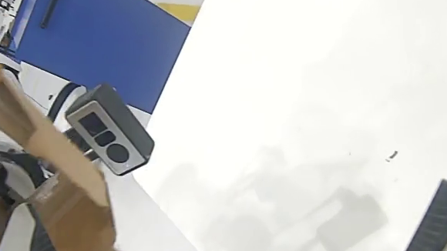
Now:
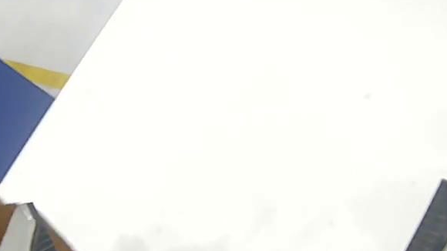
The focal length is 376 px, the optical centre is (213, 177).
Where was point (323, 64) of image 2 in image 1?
out of view
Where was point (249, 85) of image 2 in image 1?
out of view
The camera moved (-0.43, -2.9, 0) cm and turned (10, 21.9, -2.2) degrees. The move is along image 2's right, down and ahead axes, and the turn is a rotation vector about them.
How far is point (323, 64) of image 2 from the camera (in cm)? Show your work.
In image 1: out of view, so can't triangulate
Estimated depth ~ 42.1 cm
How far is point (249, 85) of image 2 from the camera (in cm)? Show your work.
In image 1: out of view, so can't triangulate
Estimated depth ~ 45.8 cm
